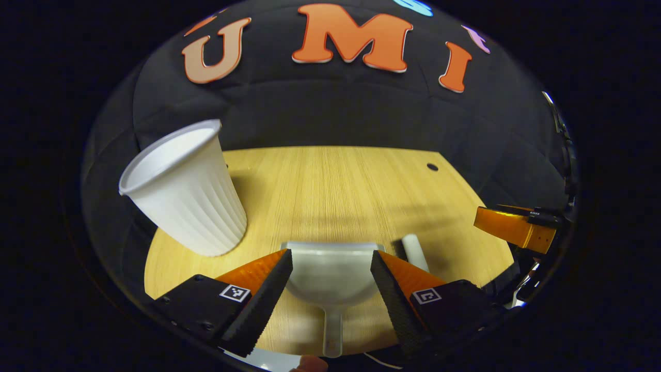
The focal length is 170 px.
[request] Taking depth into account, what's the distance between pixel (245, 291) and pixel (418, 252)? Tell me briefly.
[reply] Roughly 232 mm.
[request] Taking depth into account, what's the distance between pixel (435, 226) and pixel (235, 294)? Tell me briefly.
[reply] Roughly 361 mm.
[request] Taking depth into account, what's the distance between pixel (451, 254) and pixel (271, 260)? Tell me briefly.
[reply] Roughly 320 mm.
